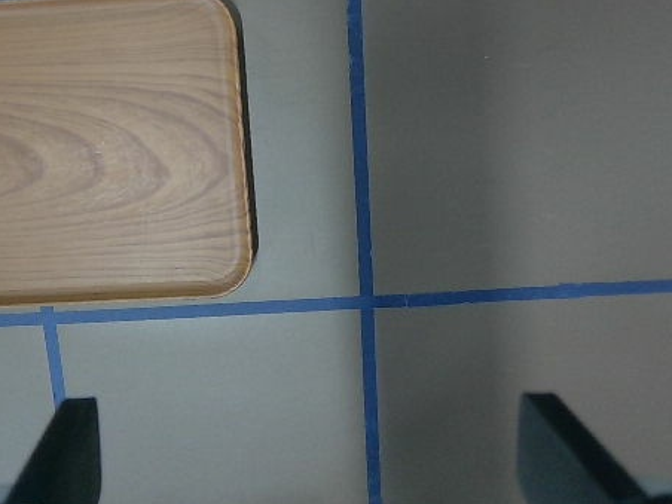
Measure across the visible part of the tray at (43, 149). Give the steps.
Physical span ≈ 22.6 cm
Edge pixels: (17, 0), (40, 302)
Span in pixels = √((40 - 17)² + (302 - 0)²) = 303 px
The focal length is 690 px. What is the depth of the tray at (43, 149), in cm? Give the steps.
Distance = focal length × physical span / span in pixels = 690 × 22.6 / 303 = 51.5 cm
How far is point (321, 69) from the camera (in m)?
0.483
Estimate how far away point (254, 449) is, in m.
0.548
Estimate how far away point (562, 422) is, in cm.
13.1
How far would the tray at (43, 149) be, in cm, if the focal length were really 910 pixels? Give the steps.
Distance = focal length × physical span / span in pixels = 910 × 22.6 / 303 = 67.9 cm
